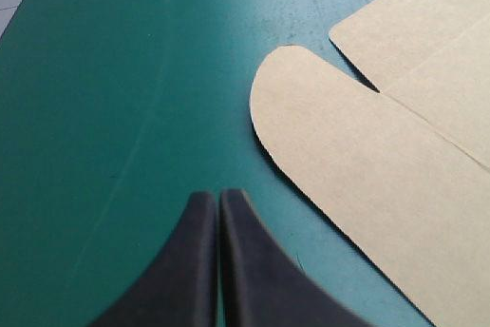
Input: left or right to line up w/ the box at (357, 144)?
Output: right
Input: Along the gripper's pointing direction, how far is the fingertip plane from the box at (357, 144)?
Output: 7.5 inches
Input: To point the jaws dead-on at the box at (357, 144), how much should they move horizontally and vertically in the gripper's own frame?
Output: 3.9 inches right; 2.8 inches down
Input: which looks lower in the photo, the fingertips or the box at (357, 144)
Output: the fingertips
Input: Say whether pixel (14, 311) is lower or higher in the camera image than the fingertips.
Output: lower
